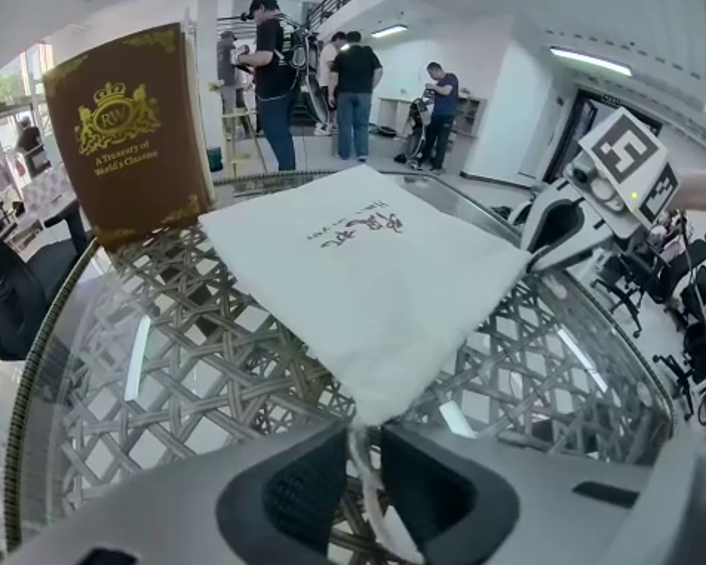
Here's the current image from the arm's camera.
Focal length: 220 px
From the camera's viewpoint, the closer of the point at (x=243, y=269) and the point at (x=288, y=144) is the point at (x=243, y=269).
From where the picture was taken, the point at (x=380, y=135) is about 4.0 m away.
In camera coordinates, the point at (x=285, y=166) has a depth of 2.3 m.
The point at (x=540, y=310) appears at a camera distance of 0.2 m.
